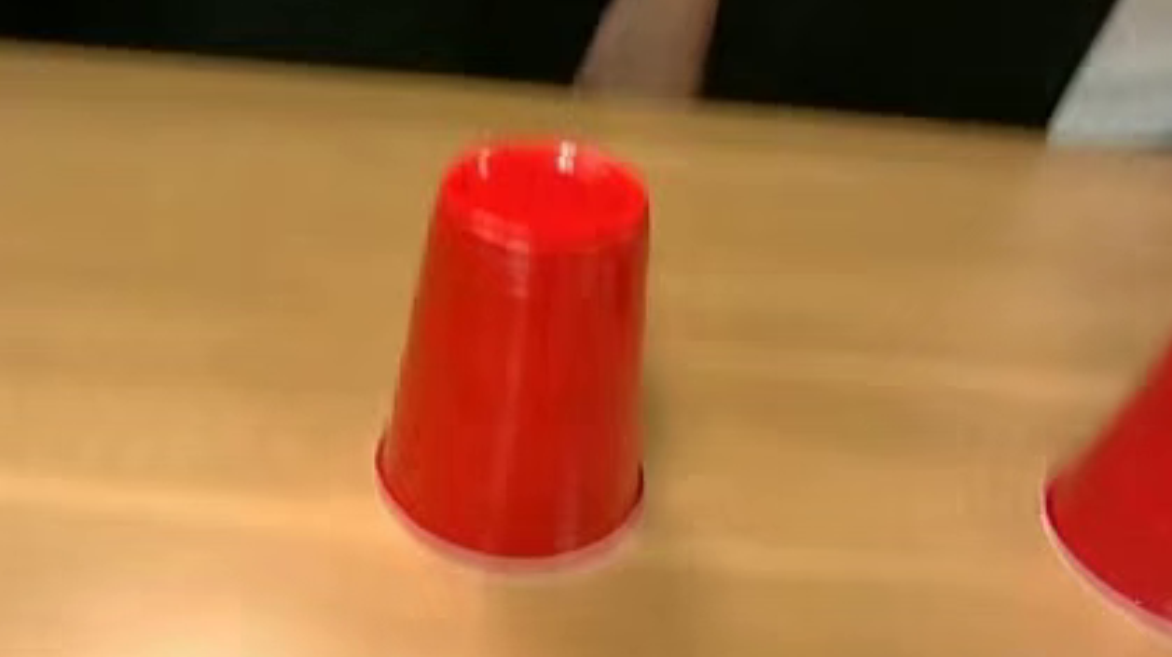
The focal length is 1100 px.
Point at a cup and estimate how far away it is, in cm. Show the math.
Position in the image: (510, 457)
Edge pixels: (508, 560), (518, 141)
Size in the image = sqrt((518 - 508)^2 + (560 - 141)^2) = 419 px
Physical size ≈ 13.1 cm
Distance = focal length * physical size / size in the image = 1100 * 13.1 / 419 = 34.4 cm
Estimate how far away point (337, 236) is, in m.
0.502
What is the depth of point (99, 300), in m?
0.452
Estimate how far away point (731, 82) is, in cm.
68.8
